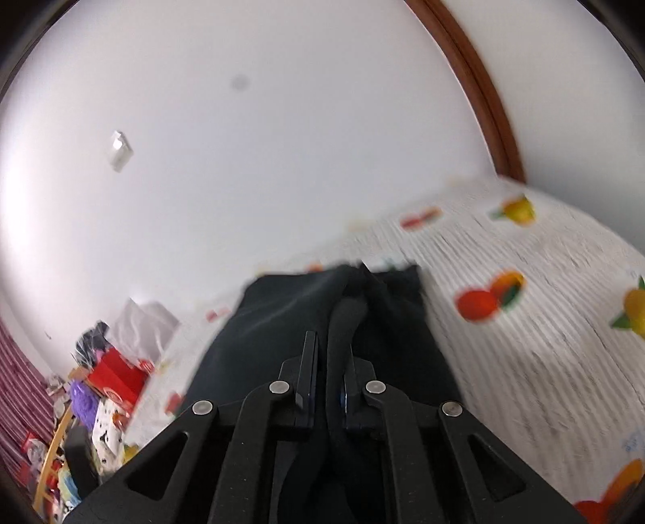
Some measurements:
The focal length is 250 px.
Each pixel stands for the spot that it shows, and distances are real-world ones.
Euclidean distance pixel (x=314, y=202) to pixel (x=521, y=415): 52 centimetres.
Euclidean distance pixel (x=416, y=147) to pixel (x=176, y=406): 69 centimetres.
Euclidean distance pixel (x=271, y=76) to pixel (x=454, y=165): 45 centimetres.
